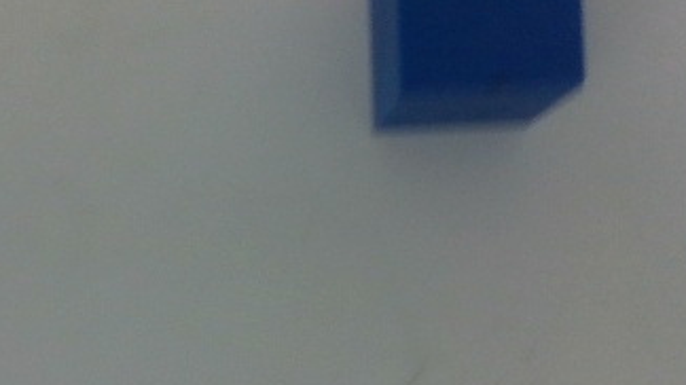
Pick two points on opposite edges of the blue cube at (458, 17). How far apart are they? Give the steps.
Actual size ~ 5.9 cm
Edges: (372, 20), (581, 13)
Size in pixels = sqrt((581 - 372)**2 + (20 - 13)**2) = 209 px
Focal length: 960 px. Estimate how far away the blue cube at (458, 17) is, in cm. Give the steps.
Depth = focal length * actual size / size in pixels = 960 * 5.9 / 209 = 27.1 cm
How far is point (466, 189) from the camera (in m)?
0.308
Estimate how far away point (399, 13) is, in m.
0.260
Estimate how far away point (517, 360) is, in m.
0.308
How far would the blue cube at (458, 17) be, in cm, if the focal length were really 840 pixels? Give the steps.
Depth = focal length * actual size / size in pixels = 840 * 5.9 / 209 = 23.7 cm
